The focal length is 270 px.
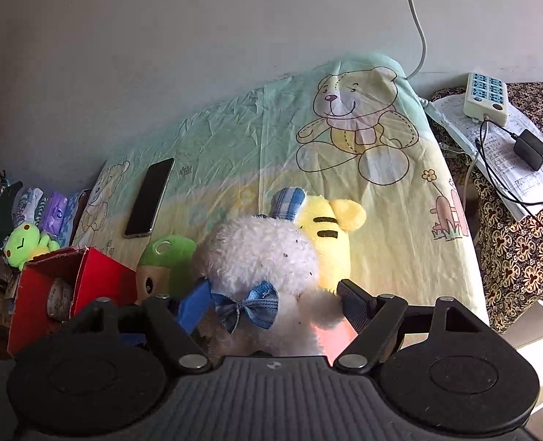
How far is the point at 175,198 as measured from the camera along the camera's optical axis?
0.43 metres

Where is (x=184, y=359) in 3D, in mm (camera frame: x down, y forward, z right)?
(34, 58, -21)

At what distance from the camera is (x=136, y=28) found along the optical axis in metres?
0.38

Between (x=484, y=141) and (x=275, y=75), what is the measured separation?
0.41 metres

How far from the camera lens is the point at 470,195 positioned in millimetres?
382

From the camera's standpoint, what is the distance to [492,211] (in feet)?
1.05

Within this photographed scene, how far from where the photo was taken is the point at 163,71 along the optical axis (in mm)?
470

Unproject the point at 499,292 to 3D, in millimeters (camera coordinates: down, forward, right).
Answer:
(109, 287, 337)

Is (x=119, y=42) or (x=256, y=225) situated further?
(x=119, y=42)

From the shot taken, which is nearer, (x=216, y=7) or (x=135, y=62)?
(x=216, y=7)

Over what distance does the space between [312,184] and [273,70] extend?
29.1 centimetres

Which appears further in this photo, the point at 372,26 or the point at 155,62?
the point at 155,62

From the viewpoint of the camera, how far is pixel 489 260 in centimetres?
34.6

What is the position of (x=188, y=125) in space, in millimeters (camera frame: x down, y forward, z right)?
(-206, 548, -182)

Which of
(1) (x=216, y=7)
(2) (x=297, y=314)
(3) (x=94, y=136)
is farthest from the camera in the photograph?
(3) (x=94, y=136)

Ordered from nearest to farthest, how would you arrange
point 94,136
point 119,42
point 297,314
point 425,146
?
point 297,314 < point 425,146 < point 119,42 < point 94,136

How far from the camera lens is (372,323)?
2.87 inches

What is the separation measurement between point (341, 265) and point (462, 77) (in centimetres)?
55.9

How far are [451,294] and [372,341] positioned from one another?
201 mm

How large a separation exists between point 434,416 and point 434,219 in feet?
0.83

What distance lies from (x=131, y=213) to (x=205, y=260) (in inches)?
15.78

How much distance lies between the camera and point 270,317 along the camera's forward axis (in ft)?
0.40

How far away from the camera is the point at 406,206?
0.27 metres
